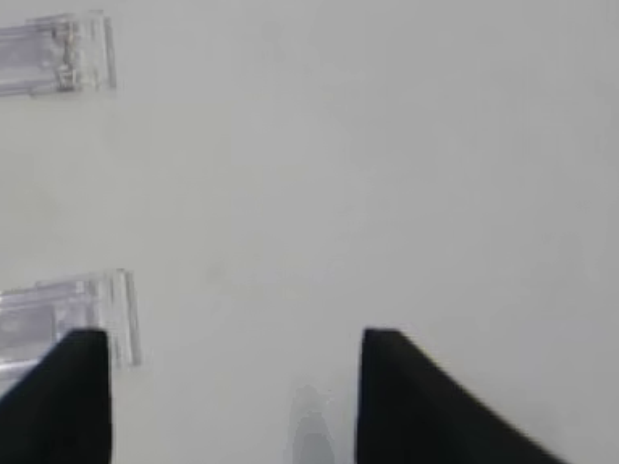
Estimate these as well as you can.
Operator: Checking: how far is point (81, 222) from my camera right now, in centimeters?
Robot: It's roughly 32.3 centimeters from the lens.
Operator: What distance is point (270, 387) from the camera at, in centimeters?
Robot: Depth: 30.6 centimeters.
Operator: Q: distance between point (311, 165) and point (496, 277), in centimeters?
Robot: It's about 8.9 centimeters.
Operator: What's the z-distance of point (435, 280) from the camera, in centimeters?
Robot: That's 32.8 centimeters.
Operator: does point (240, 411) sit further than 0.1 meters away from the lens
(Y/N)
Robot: Y
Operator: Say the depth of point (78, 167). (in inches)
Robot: It's 13.0 inches away.
